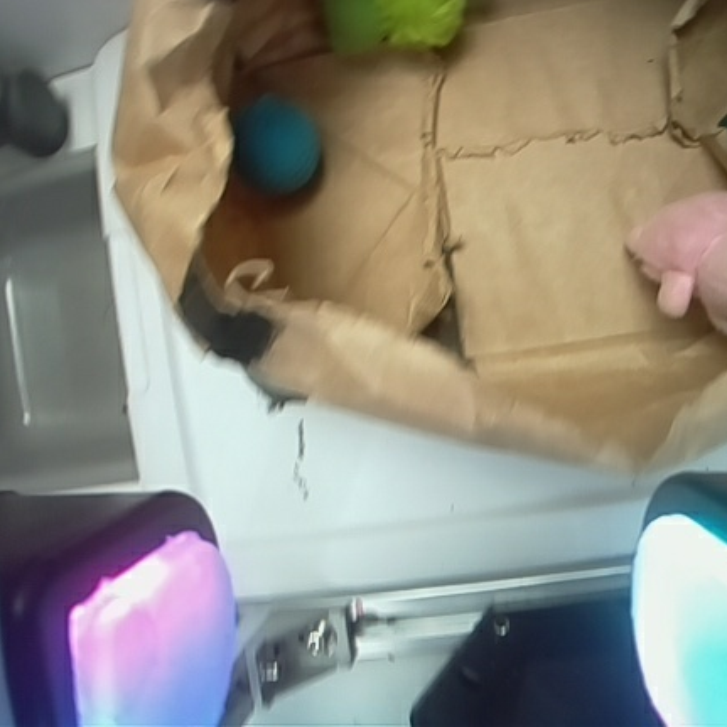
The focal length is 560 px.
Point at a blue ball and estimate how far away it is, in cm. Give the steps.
Position in the image: (279, 145)
Edge pixels: (276, 98), (276, 194)
Size in the image = 194 - 98 = 96 px
Actual size ≈ 4.2 cm
Depth = focal length · actual size / size in the image = 560 · 4.2 / 96 = 24.5 cm
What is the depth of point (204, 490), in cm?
26.8
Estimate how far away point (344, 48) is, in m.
0.239
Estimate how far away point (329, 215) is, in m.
0.258
